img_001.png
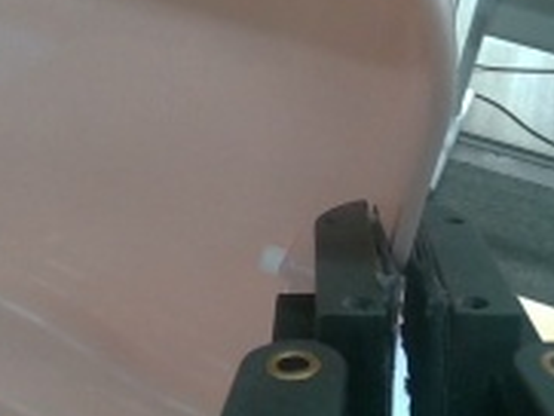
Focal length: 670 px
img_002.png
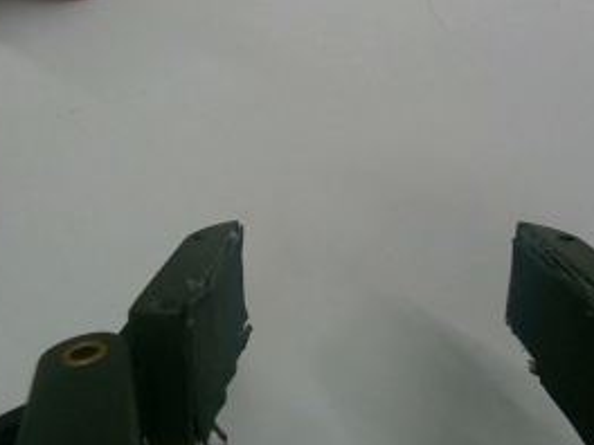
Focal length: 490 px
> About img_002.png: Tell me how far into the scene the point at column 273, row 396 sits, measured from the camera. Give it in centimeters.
12.1 cm.
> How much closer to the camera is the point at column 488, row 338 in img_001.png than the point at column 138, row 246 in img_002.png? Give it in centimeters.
8.2 cm.
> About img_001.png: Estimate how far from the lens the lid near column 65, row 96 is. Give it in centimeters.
17.7 cm.
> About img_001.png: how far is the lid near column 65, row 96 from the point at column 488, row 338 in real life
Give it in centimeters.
13.6 cm.
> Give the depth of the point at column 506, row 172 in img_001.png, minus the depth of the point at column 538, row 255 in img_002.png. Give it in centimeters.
149.3 cm.
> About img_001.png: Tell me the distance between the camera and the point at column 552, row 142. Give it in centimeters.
169.4 cm.
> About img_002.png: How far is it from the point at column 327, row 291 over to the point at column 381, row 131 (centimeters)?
6.8 cm.
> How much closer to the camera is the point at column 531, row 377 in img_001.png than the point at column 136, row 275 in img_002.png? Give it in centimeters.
8.4 cm.
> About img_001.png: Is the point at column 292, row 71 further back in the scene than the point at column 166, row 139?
No.
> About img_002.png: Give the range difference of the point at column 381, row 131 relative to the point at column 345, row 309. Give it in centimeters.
4.3 cm.
